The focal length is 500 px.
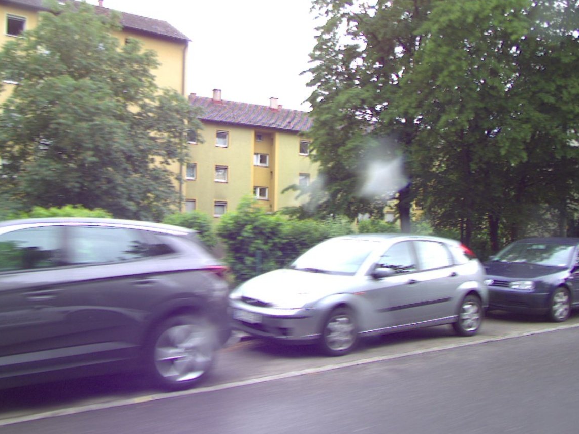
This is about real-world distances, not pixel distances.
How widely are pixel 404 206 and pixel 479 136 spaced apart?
4.16 meters

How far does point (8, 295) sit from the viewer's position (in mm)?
3651

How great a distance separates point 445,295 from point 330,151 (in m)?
14.3

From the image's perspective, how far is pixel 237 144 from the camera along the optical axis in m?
41.0

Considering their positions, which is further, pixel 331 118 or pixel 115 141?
pixel 331 118

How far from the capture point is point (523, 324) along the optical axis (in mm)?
8721

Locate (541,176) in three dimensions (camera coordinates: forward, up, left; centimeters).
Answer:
(2089, 149, -950)

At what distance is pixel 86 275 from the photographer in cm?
405

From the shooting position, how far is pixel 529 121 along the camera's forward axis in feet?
56.0

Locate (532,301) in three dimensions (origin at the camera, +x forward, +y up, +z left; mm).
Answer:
(9488, -1427, -4190)

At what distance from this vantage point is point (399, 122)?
17814 millimetres

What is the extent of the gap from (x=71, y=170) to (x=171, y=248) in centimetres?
1330

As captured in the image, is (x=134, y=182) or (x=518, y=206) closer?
(x=134, y=182)

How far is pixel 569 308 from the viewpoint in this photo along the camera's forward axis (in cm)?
1077

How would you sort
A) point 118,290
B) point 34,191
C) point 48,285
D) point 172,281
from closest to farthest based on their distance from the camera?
point 48,285 → point 118,290 → point 172,281 → point 34,191

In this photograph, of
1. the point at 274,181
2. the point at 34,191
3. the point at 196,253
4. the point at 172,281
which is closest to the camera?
the point at 172,281

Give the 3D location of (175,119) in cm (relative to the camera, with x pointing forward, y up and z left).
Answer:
(2098, 403, 487)

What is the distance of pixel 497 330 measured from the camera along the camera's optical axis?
8037 millimetres

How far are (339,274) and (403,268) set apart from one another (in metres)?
1.31

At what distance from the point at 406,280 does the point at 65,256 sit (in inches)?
183

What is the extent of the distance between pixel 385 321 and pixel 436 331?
4.27ft

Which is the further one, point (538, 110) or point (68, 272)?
point (538, 110)

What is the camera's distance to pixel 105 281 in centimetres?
420
